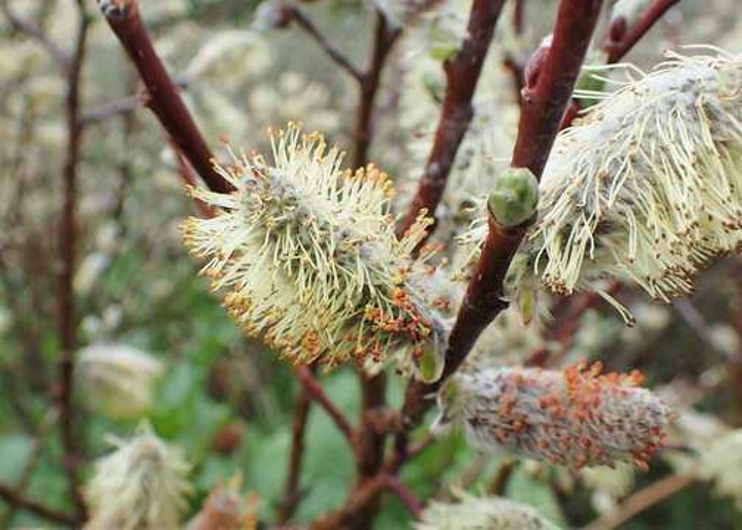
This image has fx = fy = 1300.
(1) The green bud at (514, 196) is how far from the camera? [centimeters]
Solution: 14.8 cm.
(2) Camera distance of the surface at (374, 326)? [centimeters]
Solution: 17.2 cm.
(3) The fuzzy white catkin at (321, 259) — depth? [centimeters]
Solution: 17.0 cm.
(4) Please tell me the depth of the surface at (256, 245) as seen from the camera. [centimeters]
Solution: 17.3 cm.
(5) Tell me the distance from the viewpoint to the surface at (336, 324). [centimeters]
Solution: 17.2 cm.
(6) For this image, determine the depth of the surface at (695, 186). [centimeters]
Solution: 16.0 cm.
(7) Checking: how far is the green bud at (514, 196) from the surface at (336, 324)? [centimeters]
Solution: 3.5 cm.
